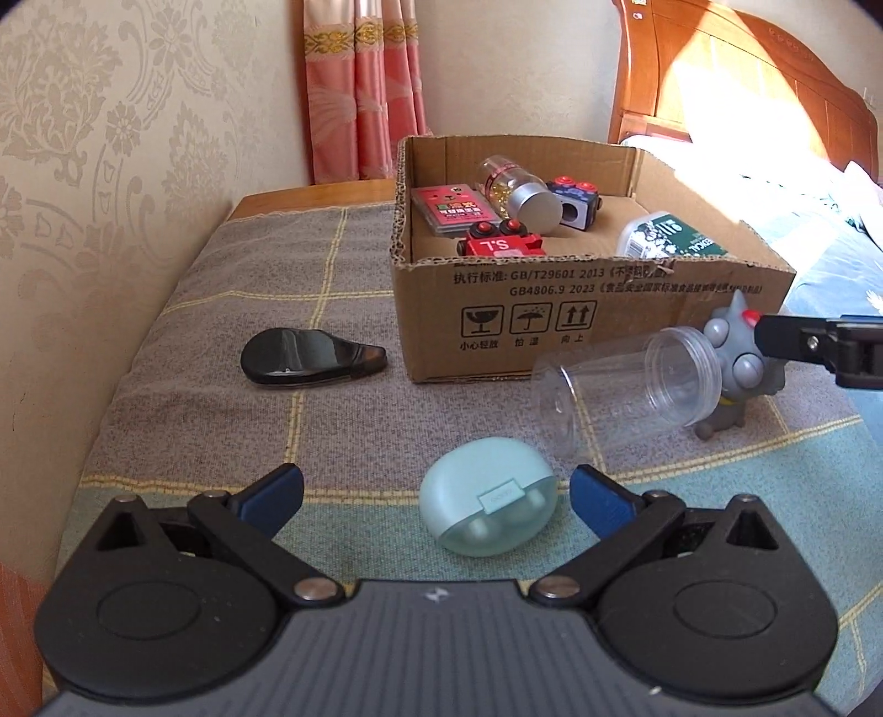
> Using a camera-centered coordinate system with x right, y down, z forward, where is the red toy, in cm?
(4.0, -7.9, 24.6)
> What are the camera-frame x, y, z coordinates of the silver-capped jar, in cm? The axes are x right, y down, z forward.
(6.4, -14.2, 29.3)
